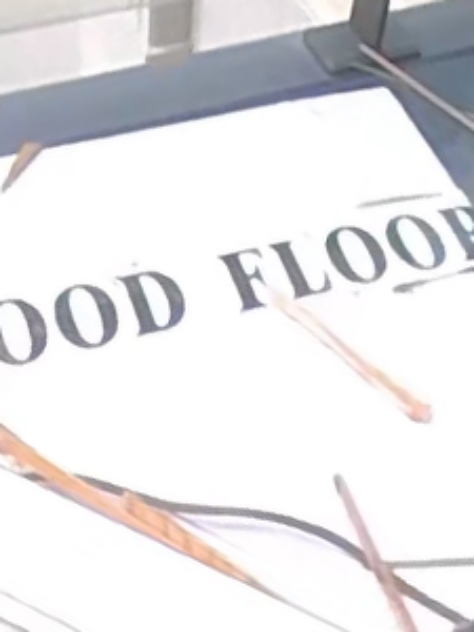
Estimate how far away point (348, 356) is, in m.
0.979
